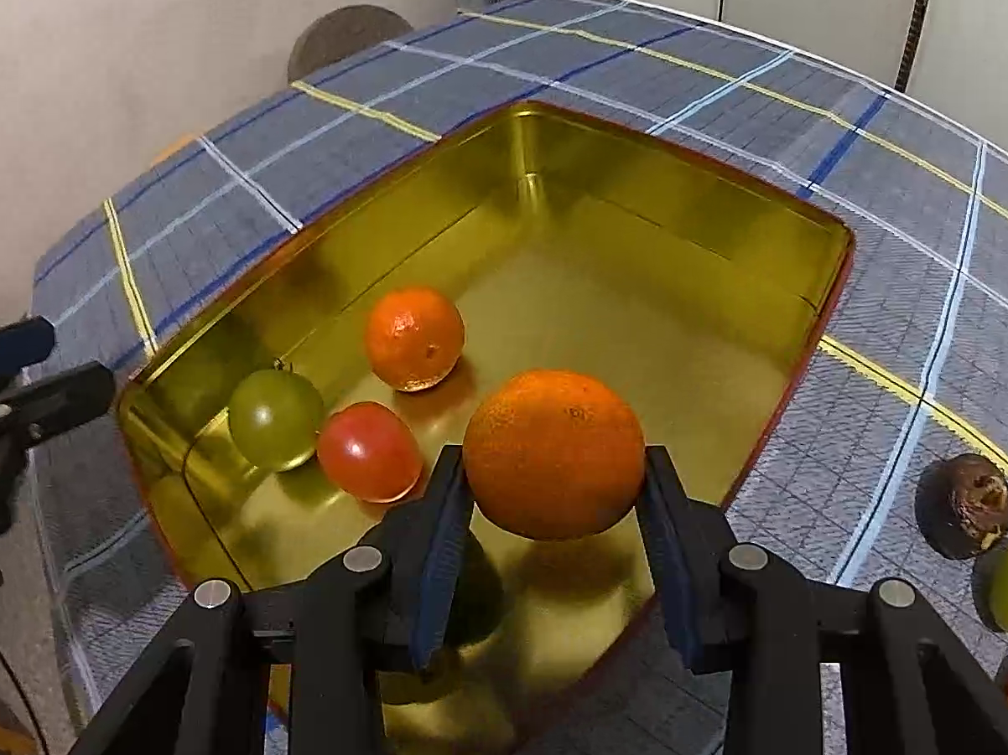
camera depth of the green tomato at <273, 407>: 15.4 centimetres
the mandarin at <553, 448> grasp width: 3.8 centimetres
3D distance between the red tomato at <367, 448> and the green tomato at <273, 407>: 3.8 centimetres
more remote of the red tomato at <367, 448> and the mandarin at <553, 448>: the red tomato
